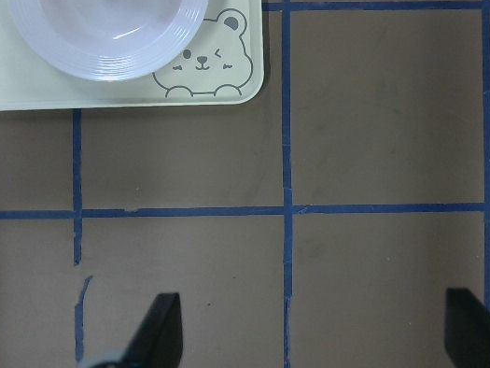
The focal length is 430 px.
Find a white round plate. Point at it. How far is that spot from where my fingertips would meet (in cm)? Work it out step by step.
Where the fingertips would meet: pixel (310, 300), depth ≈ 16.0 cm
White round plate: pixel (101, 27), depth ≈ 50.1 cm
Forward = object depth - fingertip depth = 50.1 - 16.0 = 34.1 cm
Right of the fingertips ≈ -21.6 cm
Down from the fingertips ≈ -19.2 cm
Straight-line distance = √(forward² + right² + down²) = √(34.1² + (-21.6)² + (-19.2)²) = 44.7 cm
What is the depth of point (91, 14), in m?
0.50
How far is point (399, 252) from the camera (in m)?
0.52
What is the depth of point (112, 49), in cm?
50.1
